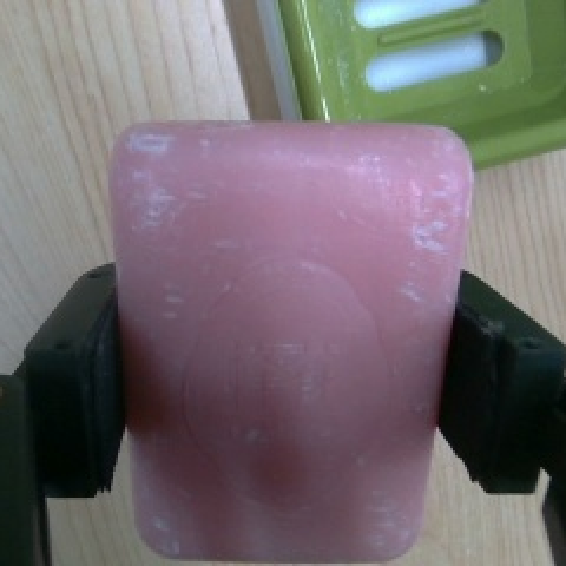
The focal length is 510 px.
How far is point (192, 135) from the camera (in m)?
0.06
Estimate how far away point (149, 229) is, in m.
0.06
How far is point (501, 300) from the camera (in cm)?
7.5
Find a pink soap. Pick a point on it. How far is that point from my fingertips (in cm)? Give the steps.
Where the fingertips would meet: pixel (284, 312), depth ≈ 11.2 cm
Pink soap: pixel (291, 222), depth ≈ 6.2 cm
Ahead = object depth − fingertip depth = 6.2 − 11.2 = -5.0 cm
Right of the fingertips ≈ -0.3 cm
Down from the fingertips ≈ -1.4 cm
Straight-line distance = √(ahead² + right² + down²) = √((-5.0)² + (-0.3)² + (-1.4)²) = 5.2 cm
